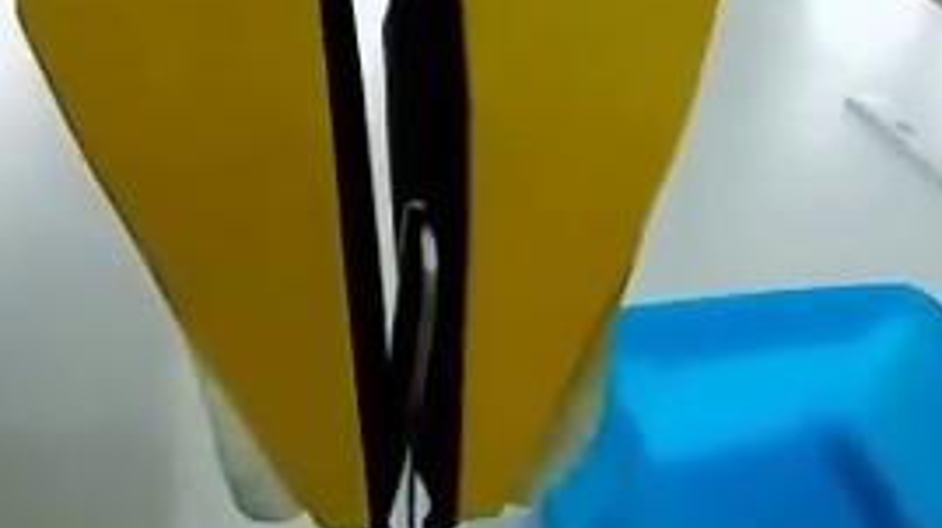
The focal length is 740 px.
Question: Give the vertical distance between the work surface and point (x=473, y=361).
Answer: approx. 0.111 meters

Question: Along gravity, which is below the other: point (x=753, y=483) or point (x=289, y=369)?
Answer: point (x=753, y=483)

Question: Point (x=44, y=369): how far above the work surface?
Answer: approx. 0.000 meters

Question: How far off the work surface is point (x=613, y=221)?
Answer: approx. 0.121 meters

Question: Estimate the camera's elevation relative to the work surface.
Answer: approx. 0.148 meters

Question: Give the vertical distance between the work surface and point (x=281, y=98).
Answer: approx. 0.128 meters

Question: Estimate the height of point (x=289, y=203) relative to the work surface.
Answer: approx. 0.122 meters

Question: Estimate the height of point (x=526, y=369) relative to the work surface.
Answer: approx. 0.111 meters

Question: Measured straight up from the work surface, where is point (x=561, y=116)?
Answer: approx. 0.127 meters

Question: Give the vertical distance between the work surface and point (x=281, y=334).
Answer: approx. 0.114 meters

